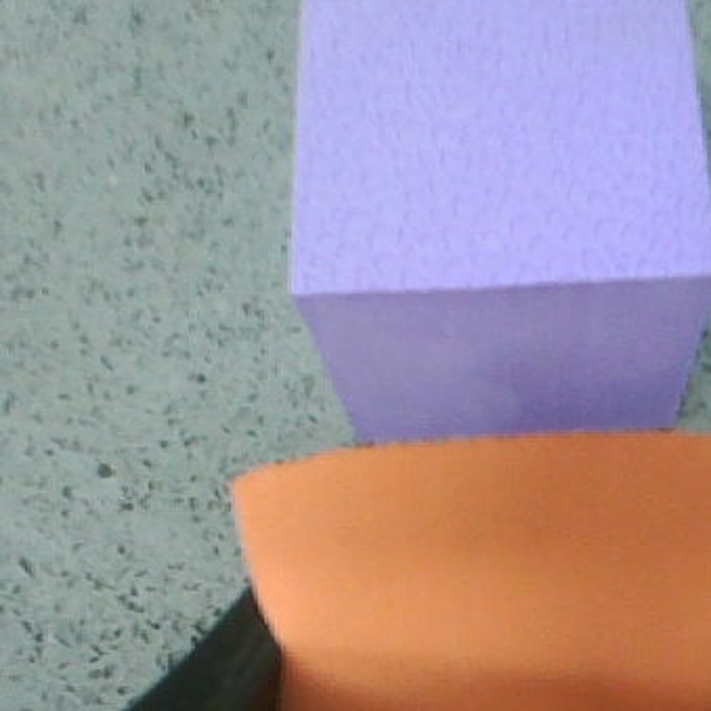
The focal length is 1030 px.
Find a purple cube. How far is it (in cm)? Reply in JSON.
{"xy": [506, 256], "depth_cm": 14.2}
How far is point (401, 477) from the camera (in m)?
0.10
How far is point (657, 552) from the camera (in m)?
0.10
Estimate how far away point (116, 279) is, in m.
0.21
